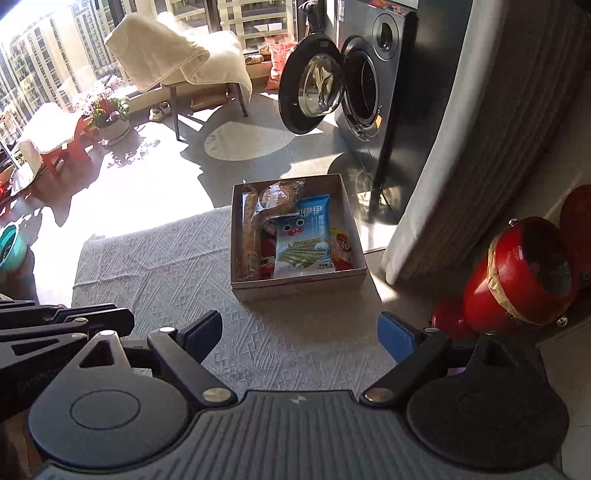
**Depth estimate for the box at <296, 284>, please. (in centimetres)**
39.3 cm.

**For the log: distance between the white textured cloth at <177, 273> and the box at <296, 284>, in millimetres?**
222 mm.

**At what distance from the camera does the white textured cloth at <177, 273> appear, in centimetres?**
45.9 cm.

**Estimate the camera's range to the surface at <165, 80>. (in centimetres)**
120.0 cm.

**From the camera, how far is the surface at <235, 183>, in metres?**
1.304 m.

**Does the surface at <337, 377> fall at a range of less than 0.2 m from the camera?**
No.

